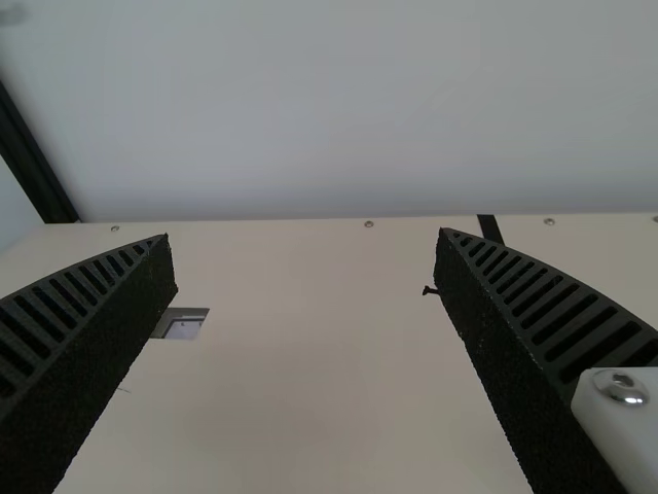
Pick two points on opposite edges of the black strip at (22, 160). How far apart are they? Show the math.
Actual size ≈ 6.0 cm
Endpoints: (10, 168), (40, 150)
Size in pixels = √((40 − 10)² + (168 − 150)²) = 35 px
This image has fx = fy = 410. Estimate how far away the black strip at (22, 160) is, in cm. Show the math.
Distance from the camera = focal length × actual size / size in pixels = 410 × 6.0 / 35 = 70.3 cm
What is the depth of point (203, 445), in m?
0.375
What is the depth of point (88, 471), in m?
0.367
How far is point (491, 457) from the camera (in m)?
0.338
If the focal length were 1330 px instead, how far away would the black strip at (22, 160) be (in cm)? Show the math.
Distance from the camera = focal length × actual size / size in pixels = 1330 × 6.0 / 35 = 228.0 cm
